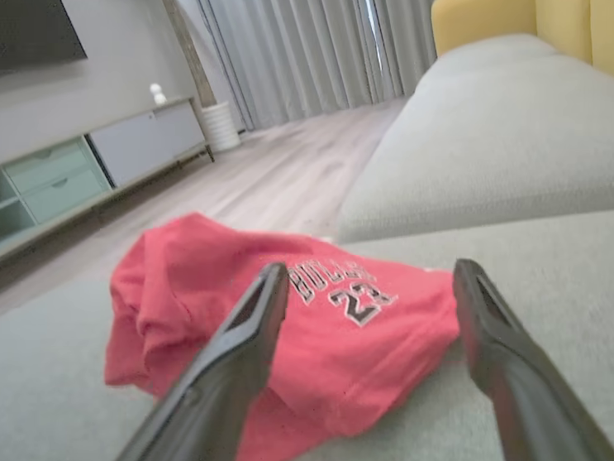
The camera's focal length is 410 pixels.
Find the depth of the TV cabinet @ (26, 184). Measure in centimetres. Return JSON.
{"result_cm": 202}
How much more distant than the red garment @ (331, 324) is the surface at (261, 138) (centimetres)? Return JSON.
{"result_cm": 328}
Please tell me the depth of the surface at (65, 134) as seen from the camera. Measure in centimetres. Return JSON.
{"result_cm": 259}
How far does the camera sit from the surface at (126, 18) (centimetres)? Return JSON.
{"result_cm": 304}
